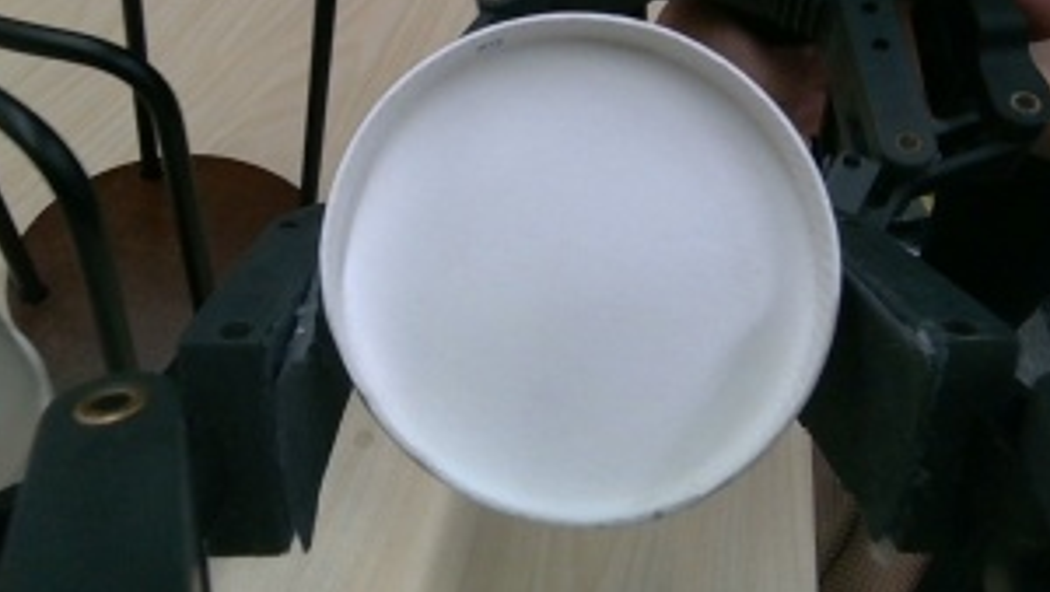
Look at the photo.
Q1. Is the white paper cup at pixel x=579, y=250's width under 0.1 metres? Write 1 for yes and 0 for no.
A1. 1

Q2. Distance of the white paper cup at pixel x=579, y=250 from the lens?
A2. 0.081 metres.

